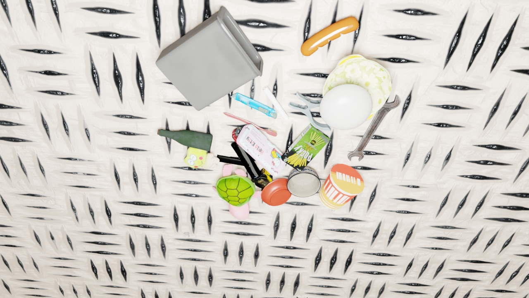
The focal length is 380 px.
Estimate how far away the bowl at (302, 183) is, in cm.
130.9
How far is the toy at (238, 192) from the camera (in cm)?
133.9
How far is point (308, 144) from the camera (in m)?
1.212
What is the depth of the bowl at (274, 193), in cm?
134.4
